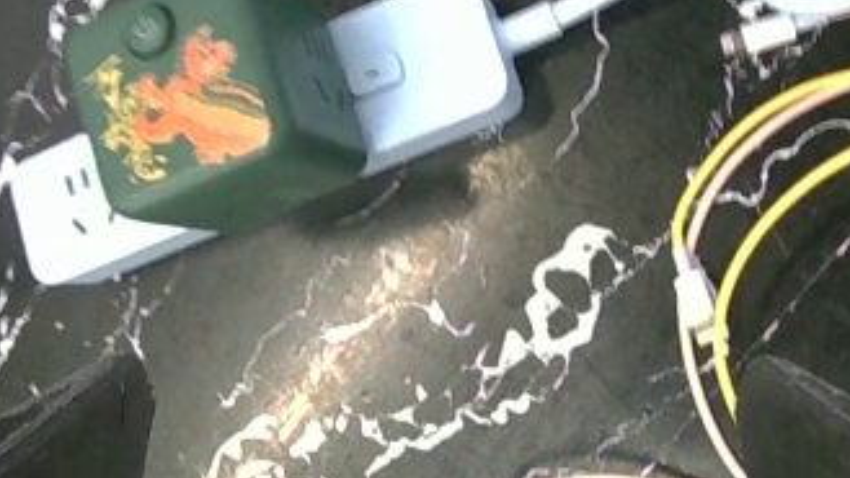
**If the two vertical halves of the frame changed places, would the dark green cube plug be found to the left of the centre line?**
No

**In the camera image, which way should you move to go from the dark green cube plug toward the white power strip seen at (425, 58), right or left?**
Right

